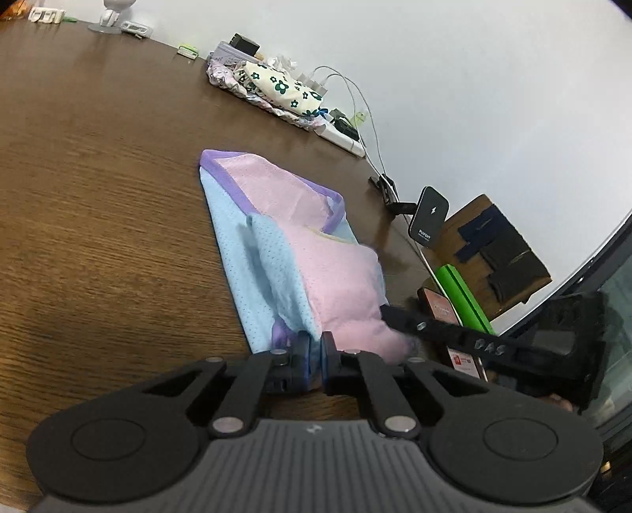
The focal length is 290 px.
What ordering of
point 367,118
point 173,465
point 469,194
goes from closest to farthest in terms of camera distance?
point 173,465, point 367,118, point 469,194

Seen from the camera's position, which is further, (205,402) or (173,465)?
(205,402)

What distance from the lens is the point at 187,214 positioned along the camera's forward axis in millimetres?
186

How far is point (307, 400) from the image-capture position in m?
0.153

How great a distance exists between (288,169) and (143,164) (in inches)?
7.44

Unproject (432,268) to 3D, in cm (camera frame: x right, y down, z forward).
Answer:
(18.9, 0.4, 45.5)

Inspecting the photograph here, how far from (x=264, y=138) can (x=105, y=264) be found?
30.4cm

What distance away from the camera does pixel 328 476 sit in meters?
0.042

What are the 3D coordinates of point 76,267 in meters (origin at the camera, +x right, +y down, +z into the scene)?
(-0.117, 0.001, 0.110)

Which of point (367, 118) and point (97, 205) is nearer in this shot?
point (97, 205)

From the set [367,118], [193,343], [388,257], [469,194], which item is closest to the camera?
[193,343]

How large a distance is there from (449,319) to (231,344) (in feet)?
0.918

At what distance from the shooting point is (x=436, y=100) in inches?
29.70

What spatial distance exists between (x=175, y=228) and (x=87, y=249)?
0.061m

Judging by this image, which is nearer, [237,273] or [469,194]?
[237,273]

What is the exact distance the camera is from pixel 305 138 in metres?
0.491

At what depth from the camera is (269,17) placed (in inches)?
19.20

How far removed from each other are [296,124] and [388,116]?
0.405 metres

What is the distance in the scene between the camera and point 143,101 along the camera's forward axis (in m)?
0.243

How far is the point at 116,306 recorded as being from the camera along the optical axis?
0.380ft

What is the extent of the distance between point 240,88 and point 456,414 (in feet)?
1.693

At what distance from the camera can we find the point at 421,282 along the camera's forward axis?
1.260 feet

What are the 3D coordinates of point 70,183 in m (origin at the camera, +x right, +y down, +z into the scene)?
(-0.153, -0.051, 0.131)
